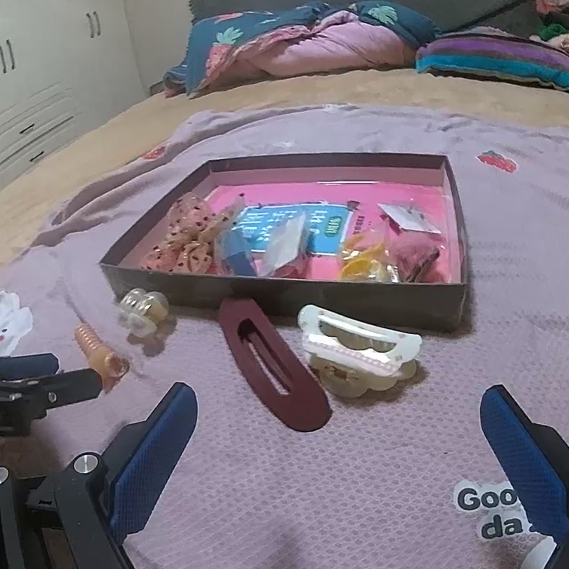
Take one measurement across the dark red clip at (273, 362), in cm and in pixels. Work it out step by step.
Real size ≈ 3.4 cm
Edges: (248, 382), (291, 349)
Size in the image = √((291 - 248)² + (382 - 349)²) = 54 px
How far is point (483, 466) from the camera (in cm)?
16.2
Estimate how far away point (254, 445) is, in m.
0.187
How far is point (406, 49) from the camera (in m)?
1.099
